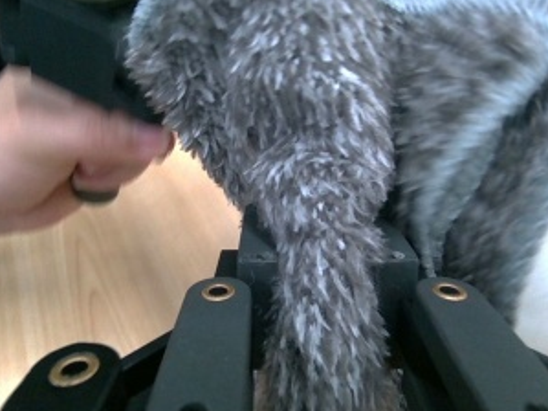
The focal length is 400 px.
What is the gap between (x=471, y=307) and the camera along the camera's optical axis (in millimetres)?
67

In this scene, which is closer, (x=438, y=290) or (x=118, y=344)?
(x=438, y=290)

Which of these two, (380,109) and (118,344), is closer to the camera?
(380,109)

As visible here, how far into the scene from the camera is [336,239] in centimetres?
7.3

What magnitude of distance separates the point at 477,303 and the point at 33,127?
156mm

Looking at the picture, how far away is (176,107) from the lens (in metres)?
0.089

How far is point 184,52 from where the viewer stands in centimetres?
8.4

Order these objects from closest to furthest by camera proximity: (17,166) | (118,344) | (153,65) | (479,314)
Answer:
1. (479,314)
2. (153,65)
3. (17,166)
4. (118,344)

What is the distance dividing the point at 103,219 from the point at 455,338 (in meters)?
0.288

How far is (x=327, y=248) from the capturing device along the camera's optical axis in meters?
0.072

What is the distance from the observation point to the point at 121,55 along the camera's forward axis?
4.86 inches

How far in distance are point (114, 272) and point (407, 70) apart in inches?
9.51

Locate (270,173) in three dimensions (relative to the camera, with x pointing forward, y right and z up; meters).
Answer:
(0.081, -0.001, 0.006)

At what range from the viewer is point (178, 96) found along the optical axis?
3.43 inches

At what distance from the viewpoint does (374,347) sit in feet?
0.235

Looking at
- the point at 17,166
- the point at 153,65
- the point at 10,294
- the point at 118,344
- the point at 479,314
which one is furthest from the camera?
the point at 10,294

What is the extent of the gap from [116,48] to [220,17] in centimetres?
5.6

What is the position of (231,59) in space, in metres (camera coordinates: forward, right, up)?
(0.083, -0.009, 0.030)

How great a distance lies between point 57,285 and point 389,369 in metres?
0.258

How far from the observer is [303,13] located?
7.8 centimetres

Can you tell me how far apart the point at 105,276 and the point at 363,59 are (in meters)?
0.244

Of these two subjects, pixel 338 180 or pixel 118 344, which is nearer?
pixel 338 180

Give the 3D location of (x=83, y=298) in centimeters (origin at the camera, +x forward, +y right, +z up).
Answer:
(26.0, -12.5, -6.1)
